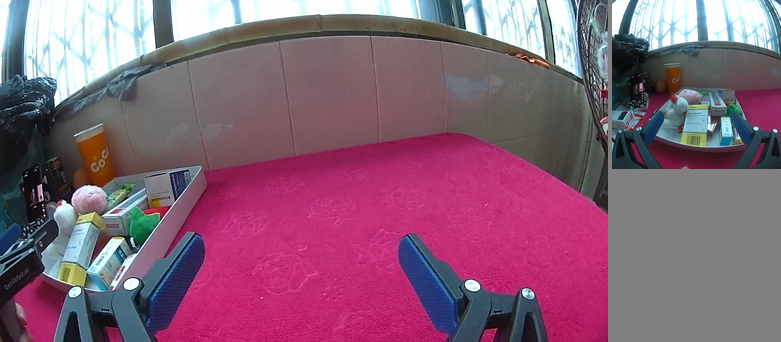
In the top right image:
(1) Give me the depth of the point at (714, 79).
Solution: 457mm
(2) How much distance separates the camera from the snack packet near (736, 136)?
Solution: 135mm
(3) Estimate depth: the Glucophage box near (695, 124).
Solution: 166mm
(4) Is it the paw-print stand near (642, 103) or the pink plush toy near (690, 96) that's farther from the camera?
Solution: The paw-print stand
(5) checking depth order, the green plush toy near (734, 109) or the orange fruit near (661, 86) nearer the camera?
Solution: The green plush toy
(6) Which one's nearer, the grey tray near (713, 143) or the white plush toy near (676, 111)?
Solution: The grey tray
